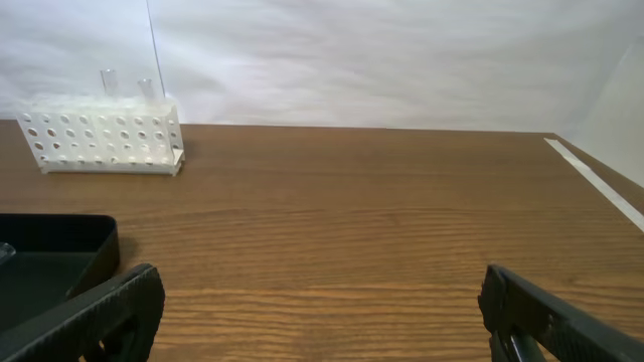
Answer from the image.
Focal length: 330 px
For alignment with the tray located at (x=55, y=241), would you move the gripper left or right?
Left.
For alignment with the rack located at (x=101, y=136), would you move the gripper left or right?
Left.
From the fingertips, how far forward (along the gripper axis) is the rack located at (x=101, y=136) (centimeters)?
29.6 cm.
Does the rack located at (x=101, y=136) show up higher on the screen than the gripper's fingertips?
Yes.
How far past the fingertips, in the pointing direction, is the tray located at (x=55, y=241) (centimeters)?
14.7 cm.
